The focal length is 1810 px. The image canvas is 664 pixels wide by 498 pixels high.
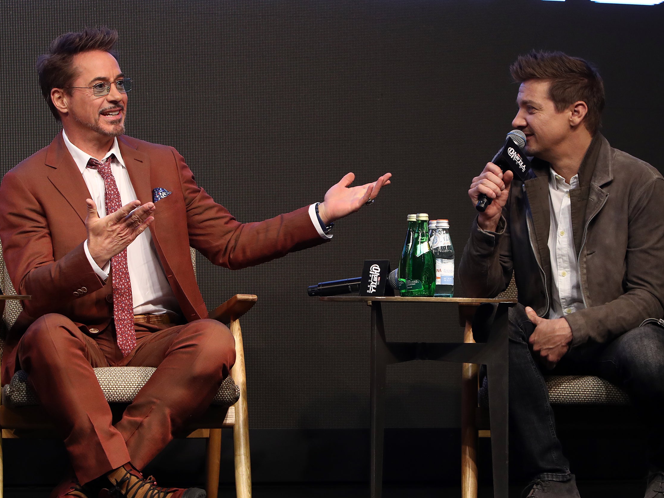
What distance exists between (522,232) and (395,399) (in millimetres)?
1597

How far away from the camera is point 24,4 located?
639cm

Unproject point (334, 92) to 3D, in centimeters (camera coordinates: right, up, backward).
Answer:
(1, 58, -672)

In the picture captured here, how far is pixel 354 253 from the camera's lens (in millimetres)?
6696

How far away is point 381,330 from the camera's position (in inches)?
175

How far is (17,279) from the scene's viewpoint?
480cm

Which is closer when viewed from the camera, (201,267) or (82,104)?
(82,104)

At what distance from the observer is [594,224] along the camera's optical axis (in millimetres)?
5090

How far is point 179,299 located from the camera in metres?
5.09

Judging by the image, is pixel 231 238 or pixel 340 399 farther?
pixel 340 399

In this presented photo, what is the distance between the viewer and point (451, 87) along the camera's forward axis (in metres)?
6.86

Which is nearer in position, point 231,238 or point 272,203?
point 231,238

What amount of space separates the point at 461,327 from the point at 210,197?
146 cm

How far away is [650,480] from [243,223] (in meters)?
1.95

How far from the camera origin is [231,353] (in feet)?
15.1

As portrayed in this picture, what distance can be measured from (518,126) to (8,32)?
2.02 meters

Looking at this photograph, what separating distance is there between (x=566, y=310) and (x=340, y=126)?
180 centimetres

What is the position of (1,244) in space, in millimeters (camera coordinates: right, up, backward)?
(-959, 13, -5226)

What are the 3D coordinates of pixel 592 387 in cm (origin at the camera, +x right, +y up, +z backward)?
(67, -36, -467)

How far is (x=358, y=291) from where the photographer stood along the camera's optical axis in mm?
4789

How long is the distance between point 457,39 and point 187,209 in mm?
1751
